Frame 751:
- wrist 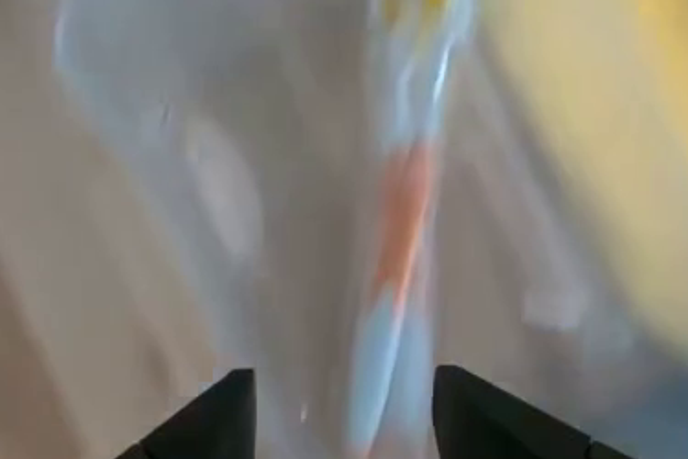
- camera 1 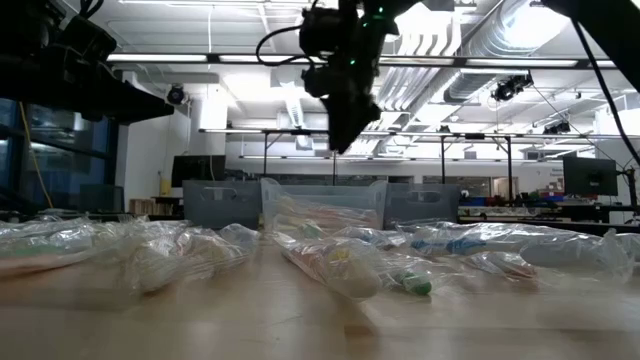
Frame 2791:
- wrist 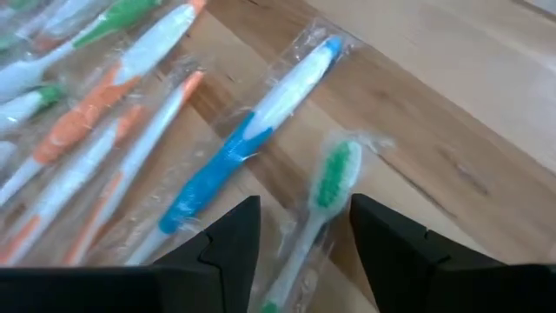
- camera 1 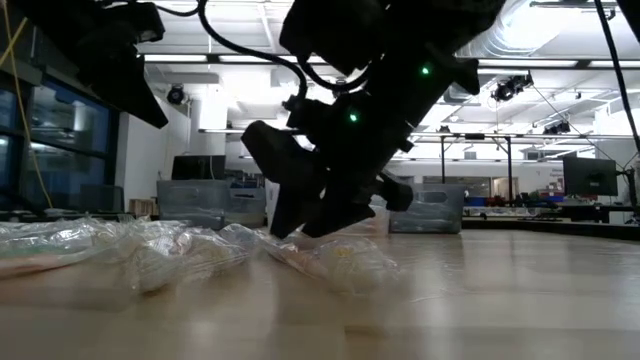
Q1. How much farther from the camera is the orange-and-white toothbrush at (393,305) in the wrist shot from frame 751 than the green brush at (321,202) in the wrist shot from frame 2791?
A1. 130 millimetres

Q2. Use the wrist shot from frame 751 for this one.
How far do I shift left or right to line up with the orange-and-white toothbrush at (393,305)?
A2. Right by 27 millimetres

